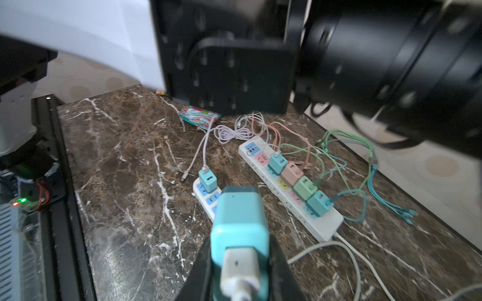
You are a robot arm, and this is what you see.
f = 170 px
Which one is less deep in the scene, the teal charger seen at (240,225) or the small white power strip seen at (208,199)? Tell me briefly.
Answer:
The teal charger.
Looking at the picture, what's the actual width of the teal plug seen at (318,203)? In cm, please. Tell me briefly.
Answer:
My estimate is 4.7 cm.
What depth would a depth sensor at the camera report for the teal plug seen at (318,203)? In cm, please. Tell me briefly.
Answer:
It's about 35.9 cm away.
